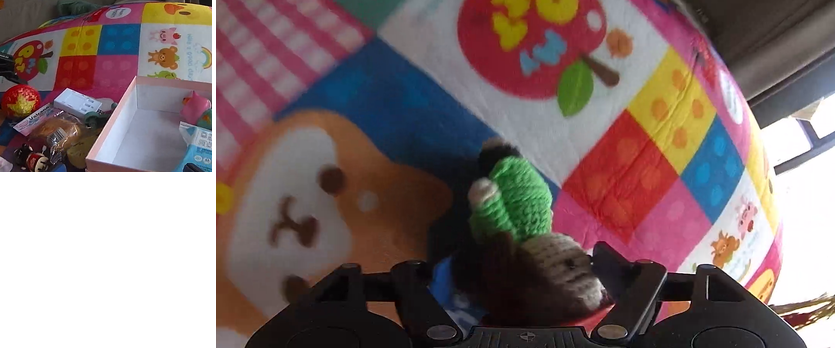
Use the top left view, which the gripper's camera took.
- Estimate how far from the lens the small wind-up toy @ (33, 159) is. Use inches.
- About 10.4 inches.
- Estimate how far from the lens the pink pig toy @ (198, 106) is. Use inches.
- About 11.9 inches.
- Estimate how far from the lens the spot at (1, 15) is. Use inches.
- About 52.3 inches.
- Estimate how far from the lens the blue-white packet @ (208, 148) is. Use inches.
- About 8.5 inches.
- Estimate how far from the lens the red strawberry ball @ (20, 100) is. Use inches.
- About 14.4 inches.
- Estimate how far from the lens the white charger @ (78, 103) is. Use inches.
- About 14.7 inches.
